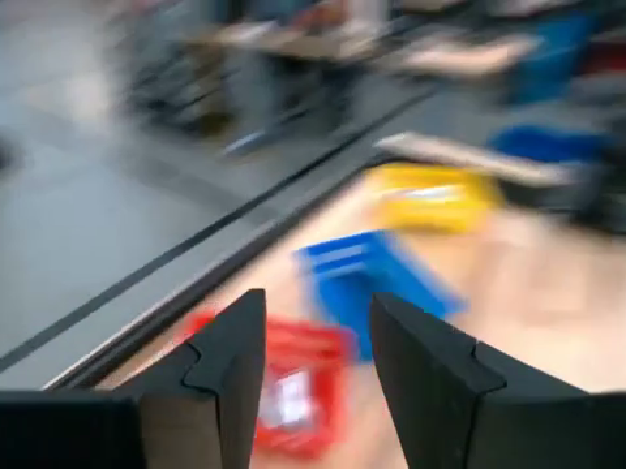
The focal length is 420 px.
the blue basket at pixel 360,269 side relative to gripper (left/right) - Right
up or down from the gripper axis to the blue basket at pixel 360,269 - Down
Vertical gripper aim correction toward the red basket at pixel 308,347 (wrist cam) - Down
